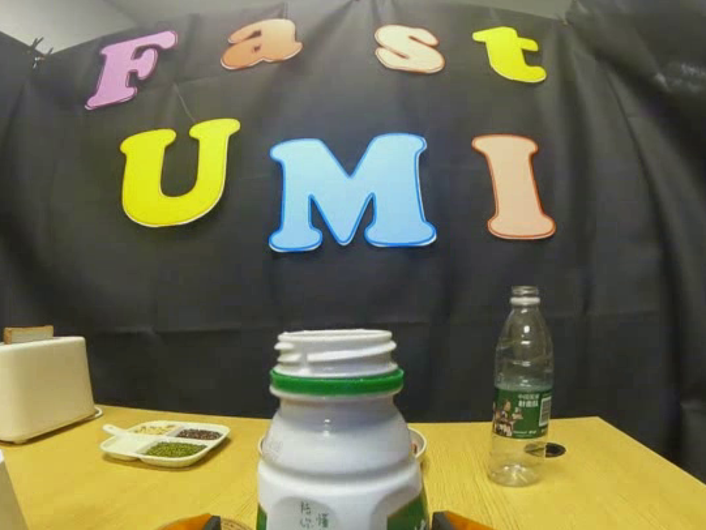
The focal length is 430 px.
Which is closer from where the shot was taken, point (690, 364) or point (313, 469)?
point (313, 469)

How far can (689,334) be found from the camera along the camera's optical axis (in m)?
0.622

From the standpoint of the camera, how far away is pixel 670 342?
672 mm

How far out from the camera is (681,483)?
28.1 cm

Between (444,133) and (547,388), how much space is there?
29.65 inches

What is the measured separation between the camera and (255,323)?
89.8 centimetres

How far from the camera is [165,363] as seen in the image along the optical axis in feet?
2.978

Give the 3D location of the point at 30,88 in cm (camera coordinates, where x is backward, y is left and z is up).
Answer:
(-117.4, 120.0, 89.9)

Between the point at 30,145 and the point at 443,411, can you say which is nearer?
the point at 443,411

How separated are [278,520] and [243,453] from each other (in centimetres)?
45.2

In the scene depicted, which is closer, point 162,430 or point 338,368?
point 338,368

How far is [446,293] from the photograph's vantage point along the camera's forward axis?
864 mm

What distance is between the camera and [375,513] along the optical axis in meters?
0.093

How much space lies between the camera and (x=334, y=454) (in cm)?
10.0

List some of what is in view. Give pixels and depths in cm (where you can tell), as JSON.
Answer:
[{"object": "white juice bottle", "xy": [339, 518], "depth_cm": 9.1}, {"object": "clear water bottle", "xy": [523, 390]}, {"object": "white toaster", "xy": [30, 384], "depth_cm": 54.0}, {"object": "divided tray", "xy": [165, 440], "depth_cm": 49.8}]

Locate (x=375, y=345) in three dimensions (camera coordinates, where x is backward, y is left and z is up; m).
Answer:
(-0.114, -0.006, -0.025)

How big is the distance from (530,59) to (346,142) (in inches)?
23.89

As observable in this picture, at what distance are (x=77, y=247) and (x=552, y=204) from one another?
1.188 m
